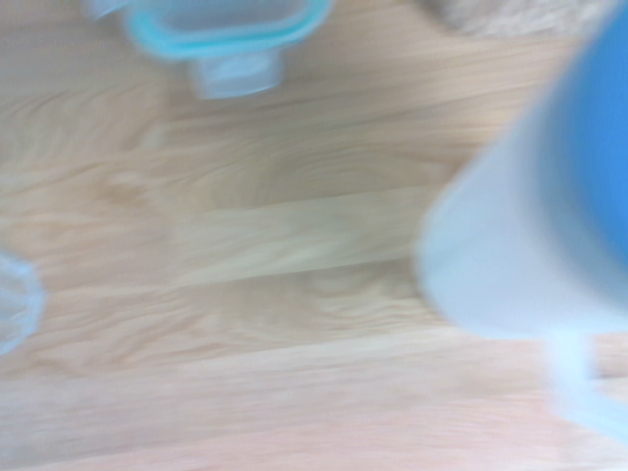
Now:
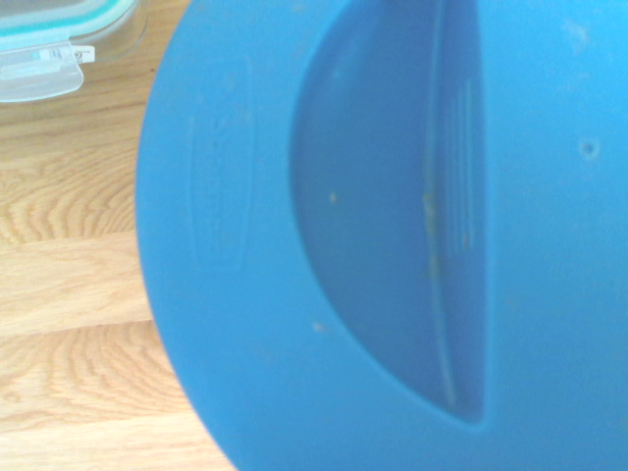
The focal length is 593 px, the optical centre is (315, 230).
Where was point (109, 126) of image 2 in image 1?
[270, 121]
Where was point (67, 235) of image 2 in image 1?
[239, 205]
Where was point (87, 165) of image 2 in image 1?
[253, 151]
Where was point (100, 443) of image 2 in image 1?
[267, 369]
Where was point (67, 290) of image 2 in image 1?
[238, 249]
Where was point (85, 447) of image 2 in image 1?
[255, 373]
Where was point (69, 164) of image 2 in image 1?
[238, 150]
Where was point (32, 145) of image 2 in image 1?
[208, 134]
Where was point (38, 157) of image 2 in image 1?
[213, 143]
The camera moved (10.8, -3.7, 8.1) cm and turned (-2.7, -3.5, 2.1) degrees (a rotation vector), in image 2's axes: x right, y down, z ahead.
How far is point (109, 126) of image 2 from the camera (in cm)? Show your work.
Match in image 1: (270, 121)
Lens distortion: small
With the camera's turn undone = (270, 121) rotated by (2.7, 3.5, -2.1) degrees = (302, 93)
Parallax in x = 302 - 109 = 193 px
Pixels from centre = 302 - 315 = -13 px
Depth = (focal length · move right - pixels from centre · move ahead) / parallax = (593 · 10.8 - (-13) · 8.1) / 193 = (6404.4 - (-105.3)) / 193 = 6509.7 / 193 = 33.7 cm
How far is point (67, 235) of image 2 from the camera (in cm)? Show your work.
Match in image 1: (239, 205)
Lens distortion: small
With the camera's turn undone = (239, 205) rotated by (2.7, 3.5, -2.1) degrees = (274, 179)
Parallax in x = 274 - 67 = 207 px
Pixels from centre = 274 - 315 = -41 px
Depth = (focal length · move right - pixels from centre · move ahead) / parallax = (593 · 10.8 - (-41) · 8.1) / 207 = (6404.4 - (-332.1)) / 207 = 6736.5 / 207 = 32.5 cm
